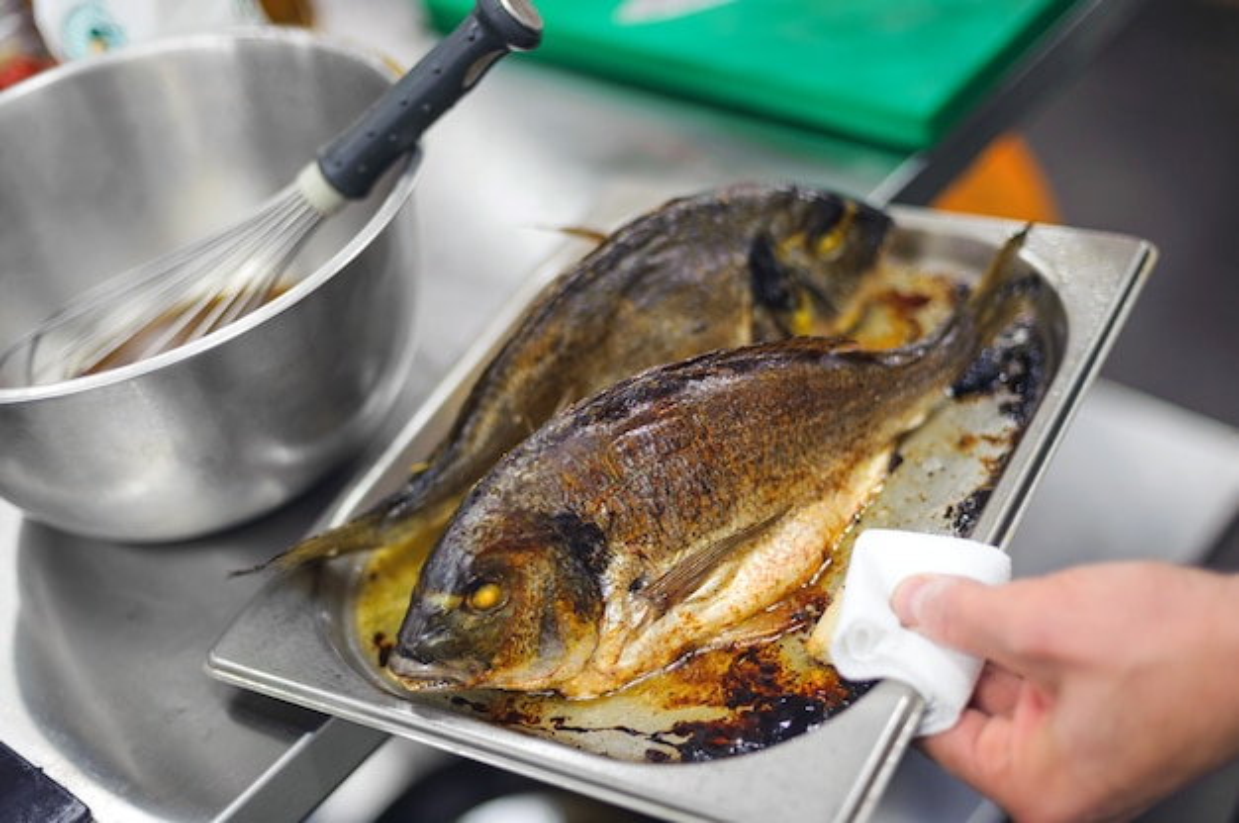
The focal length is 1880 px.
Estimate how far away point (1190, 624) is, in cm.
69.5
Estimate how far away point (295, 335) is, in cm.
81.8
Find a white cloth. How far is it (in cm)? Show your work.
Location: (883, 632)
Edges: (905, 533), (917, 734)
Apparent size = √((917 − 905)² + (734 − 533)²) = 201 px
Physical size ≈ 8.0 cm
Depth = focal length × physical size ÷ apparent size = 1880 × 8.0 ÷ 201 = 74.8 cm
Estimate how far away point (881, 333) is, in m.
0.94
